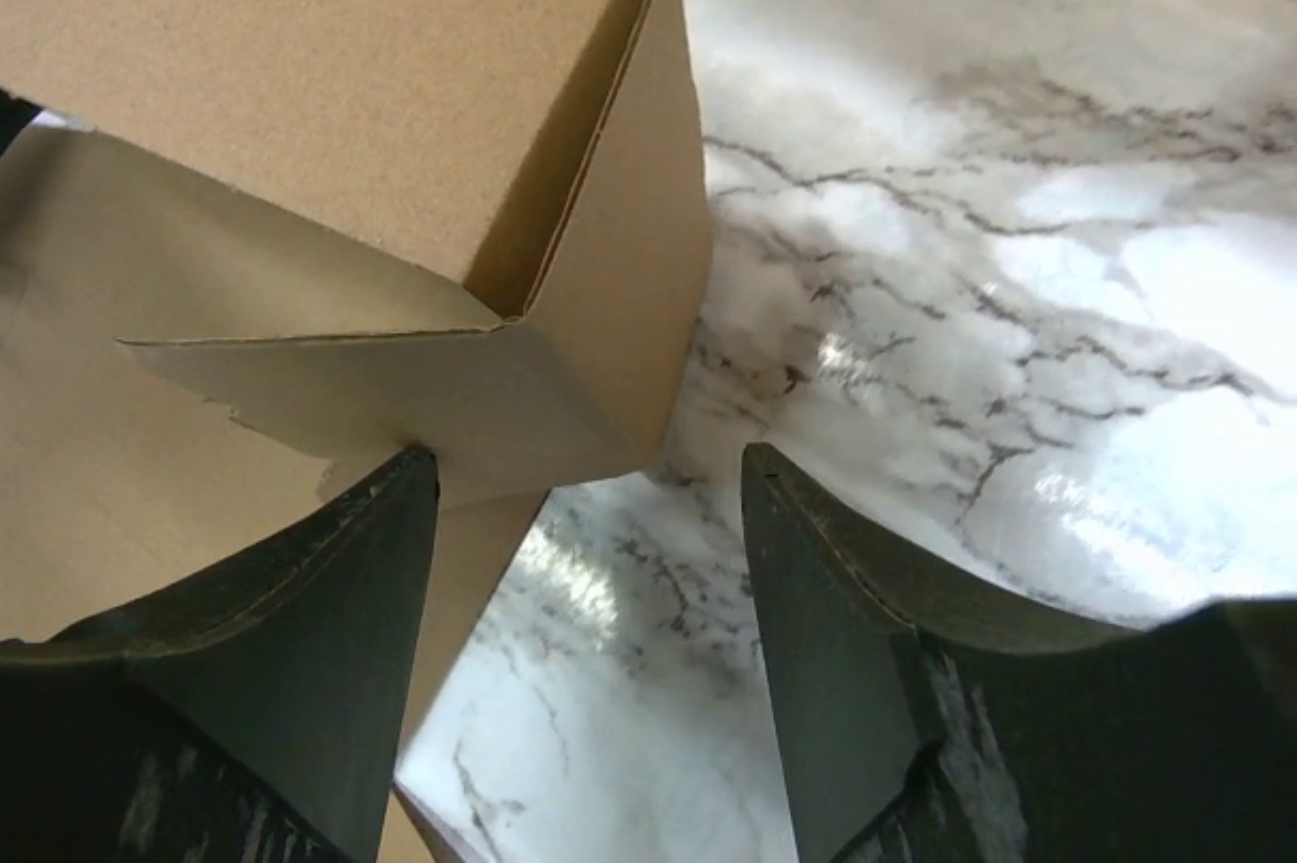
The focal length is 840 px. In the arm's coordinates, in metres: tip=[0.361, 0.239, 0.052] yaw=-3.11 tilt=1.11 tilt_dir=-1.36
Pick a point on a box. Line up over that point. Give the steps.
Box: at (357, 118)
Spot straight below the gripper: (584, 465)
Gap right in the picture ≈ -0.001 m
Gap up in the picture ≈ 0.035 m
Picture right, in the arm's axes = (cos(yaw), sin(yaw)) = (cos(-3.11), sin(-3.11)) = (-1.000, -0.032)
Picture up, in the arm's axes = (-sin(yaw), cos(yaw)) = (0.032, -1.000)
Move = gap right · picture right + gap up · picture up = -0.001 · (-1.000, -0.032) + 0.035 · (0.032, -1.000) = (0.002, -0.035) m
Target = tip + move = (0.361, 0.239) + (0.002, -0.035) = (0.363, 0.204) m
Distance to move = √(0.002² + (-0.035)²) = 0.035 m
Already lined up (within 0.02 m)? 0.035 ≥ 0.02, so no
